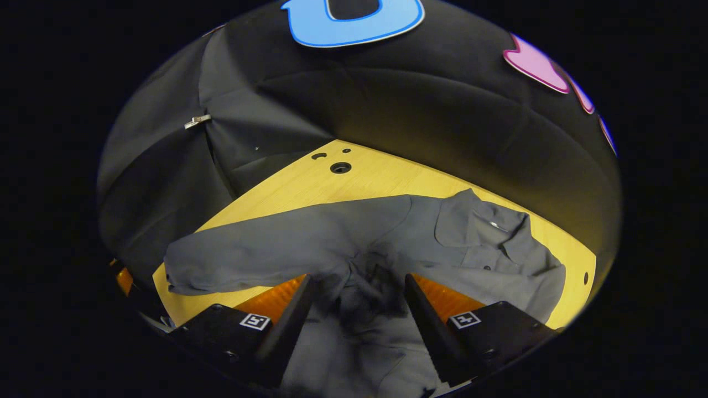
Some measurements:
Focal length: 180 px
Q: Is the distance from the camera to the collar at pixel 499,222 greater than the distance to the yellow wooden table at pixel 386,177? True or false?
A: false
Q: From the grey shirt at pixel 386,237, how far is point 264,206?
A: Around 268 mm.
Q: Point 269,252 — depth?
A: Its depth is about 249 mm.
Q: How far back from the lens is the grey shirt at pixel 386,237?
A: The camera is 265 mm from the grey shirt at pixel 386,237.
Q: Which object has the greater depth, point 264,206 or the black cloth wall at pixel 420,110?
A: Looks like point 264,206.
